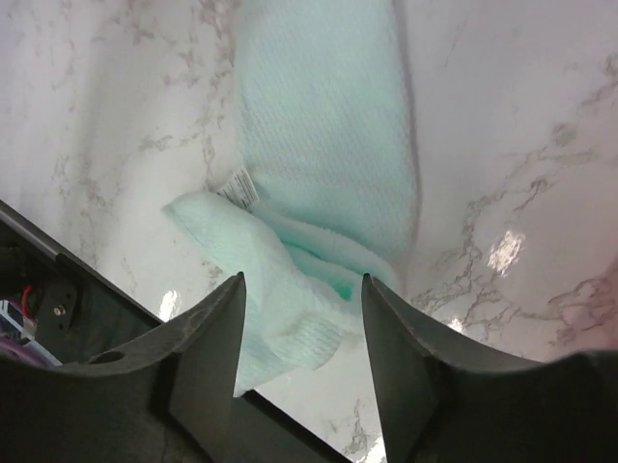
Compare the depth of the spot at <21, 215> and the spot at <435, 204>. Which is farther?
The spot at <21, 215>.
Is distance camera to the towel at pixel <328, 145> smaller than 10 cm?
No.
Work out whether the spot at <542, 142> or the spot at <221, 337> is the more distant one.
The spot at <542, 142>.
